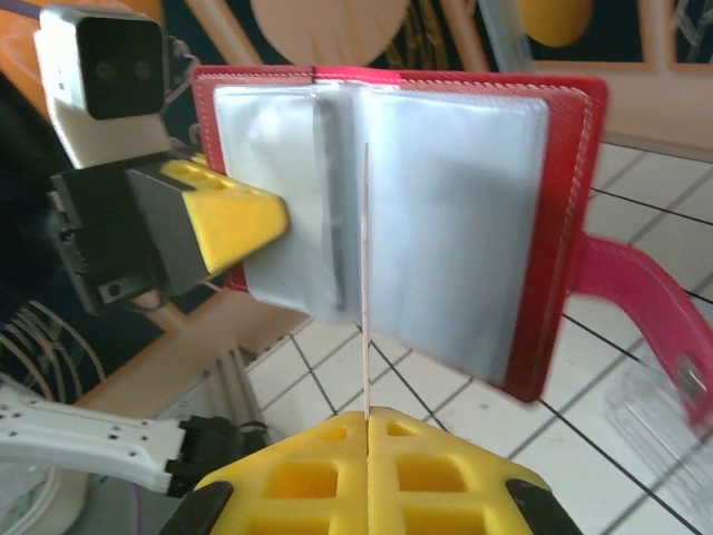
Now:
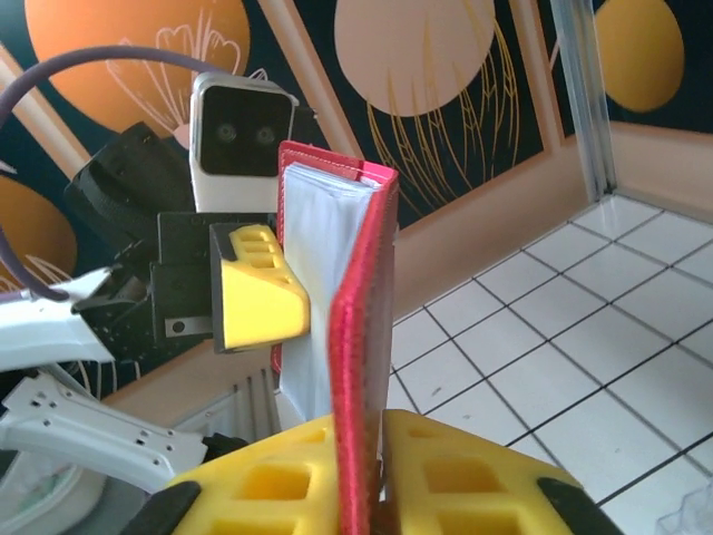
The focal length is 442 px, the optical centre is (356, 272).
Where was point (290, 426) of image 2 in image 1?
[267, 397]
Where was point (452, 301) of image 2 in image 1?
hidden
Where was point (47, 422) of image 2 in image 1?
[13, 433]
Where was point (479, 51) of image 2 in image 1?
[401, 4]
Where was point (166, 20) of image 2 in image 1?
out of view
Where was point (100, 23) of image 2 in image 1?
out of view
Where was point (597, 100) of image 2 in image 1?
[517, 40]
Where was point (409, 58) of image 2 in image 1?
[330, 15]
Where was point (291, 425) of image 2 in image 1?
[268, 396]
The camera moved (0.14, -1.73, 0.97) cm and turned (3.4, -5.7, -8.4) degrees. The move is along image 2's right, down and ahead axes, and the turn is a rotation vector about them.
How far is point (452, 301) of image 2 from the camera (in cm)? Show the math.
Same point in image 1: hidden, so can't triangulate
Depth by eye ≈ 74.5 cm
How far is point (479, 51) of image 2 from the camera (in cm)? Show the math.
Same point in image 1: (401, 4)
Lens distortion: small
With the camera's turn undone = (401, 4) rotated by (-3.4, 5.7, 8.4) degrees = (480, 46)
Parallax in y = 46 - 51 = -5 px, too small to triangulate
Depth by eye ≈ 69.3 cm
